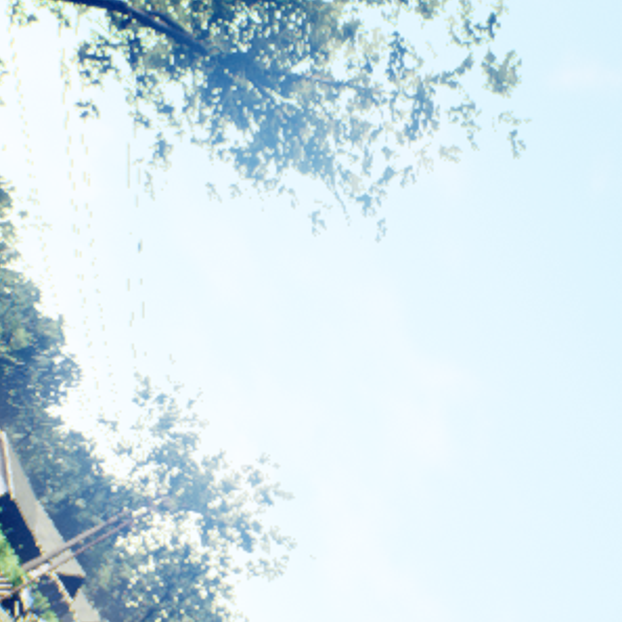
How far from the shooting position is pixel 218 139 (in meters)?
24.5

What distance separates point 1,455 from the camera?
63400 millimetres

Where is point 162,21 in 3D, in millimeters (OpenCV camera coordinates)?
(-4656, -9216, 24025)

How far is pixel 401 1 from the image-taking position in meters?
21.0

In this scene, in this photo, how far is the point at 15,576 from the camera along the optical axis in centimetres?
4591

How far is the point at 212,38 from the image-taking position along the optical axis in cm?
2503

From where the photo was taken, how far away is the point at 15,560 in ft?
154

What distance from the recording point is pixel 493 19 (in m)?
19.5

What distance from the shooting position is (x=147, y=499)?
4949 centimetres

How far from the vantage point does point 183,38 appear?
76.5 ft
